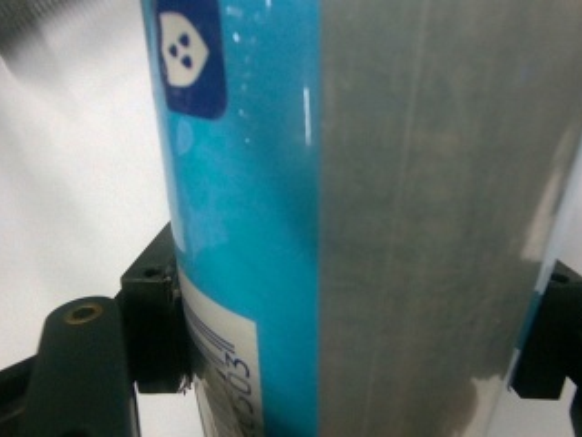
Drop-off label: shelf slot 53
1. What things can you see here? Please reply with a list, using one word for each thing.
container, gripper
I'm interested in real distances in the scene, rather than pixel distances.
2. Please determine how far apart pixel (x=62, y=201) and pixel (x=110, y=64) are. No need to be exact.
Roughly 8 cm.
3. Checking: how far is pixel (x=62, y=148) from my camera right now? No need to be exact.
Roughly 21 cm.
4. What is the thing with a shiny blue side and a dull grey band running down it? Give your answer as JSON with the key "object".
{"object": "container with a printed wrapper"}
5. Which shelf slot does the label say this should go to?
Shelf slot 53
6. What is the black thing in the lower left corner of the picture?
It is part of a black gripper, seen pressed up against the item in the middle.
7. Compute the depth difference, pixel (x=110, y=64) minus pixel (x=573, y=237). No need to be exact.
Roughly 3 cm.
